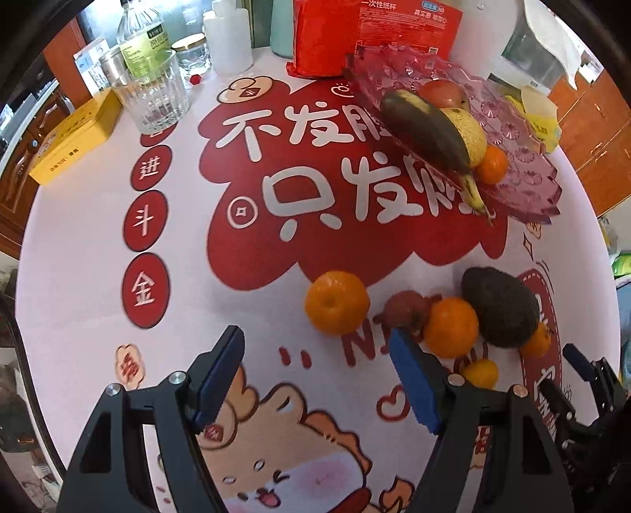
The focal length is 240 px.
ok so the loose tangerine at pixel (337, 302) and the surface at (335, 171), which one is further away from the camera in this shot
the surface at (335, 171)

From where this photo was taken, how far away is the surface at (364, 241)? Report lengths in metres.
0.189 m

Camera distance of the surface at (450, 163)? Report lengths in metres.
0.116 m

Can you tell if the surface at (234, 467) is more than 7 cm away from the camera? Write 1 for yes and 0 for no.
1

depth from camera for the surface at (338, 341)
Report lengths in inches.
6.5 in

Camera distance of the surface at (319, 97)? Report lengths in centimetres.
24.1 cm

